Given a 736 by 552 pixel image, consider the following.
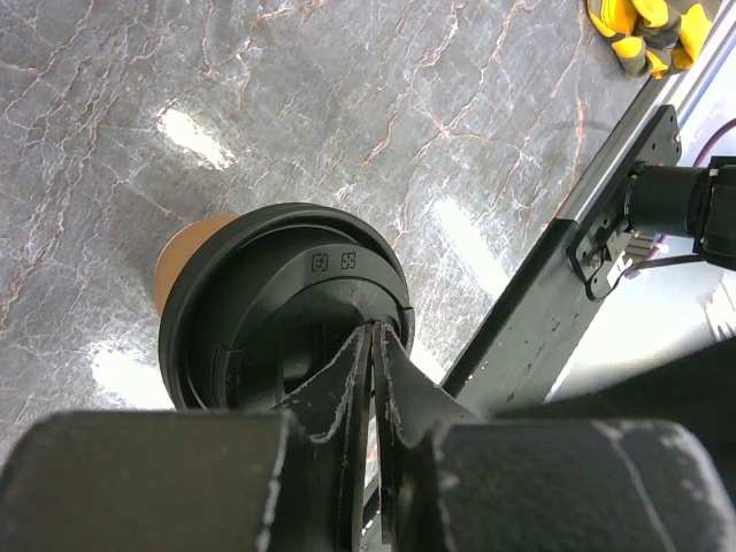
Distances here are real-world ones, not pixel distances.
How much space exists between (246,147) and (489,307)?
0.224 meters

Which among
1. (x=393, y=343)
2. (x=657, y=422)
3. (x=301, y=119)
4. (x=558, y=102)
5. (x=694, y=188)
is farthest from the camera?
(x=694, y=188)

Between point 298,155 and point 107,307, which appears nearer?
point 107,307

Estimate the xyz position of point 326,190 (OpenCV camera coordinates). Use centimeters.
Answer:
(-2.7, -4.8, 24.7)

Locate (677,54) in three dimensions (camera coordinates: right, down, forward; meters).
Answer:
(0.269, -0.197, 0.395)

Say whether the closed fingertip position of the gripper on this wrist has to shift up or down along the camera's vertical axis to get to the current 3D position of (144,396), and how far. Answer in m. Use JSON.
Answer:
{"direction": "down", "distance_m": 0.038}

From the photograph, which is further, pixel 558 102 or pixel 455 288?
pixel 558 102

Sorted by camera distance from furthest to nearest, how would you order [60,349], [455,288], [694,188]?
[694,188]
[455,288]
[60,349]

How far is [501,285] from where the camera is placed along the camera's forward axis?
1.182 feet

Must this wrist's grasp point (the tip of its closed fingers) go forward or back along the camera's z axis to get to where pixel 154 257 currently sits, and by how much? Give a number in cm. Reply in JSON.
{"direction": "forward", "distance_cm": 5.3}

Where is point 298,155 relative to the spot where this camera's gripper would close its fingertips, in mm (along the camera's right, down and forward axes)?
(-38, -81, 83)

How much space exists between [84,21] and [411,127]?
16.7 centimetres

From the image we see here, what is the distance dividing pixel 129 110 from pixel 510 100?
0.244 meters

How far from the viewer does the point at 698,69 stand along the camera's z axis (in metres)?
0.478

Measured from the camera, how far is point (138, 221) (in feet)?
0.641

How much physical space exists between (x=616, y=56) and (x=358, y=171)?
0.913 feet

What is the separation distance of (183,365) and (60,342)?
0.092 m

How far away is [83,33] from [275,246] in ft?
0.400

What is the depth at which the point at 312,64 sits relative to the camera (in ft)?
0.740

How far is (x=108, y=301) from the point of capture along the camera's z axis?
19.6 centimetres

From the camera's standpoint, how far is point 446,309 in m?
0.327

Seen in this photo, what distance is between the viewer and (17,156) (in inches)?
6.55

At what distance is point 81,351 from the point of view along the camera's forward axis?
194mm

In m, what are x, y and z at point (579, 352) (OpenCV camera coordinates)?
(0.210, 0.077, 0.460)

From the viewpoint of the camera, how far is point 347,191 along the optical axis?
0.837 feet

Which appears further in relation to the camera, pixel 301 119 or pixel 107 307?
pixel 301 119

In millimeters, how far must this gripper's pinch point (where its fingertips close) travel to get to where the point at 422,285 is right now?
162
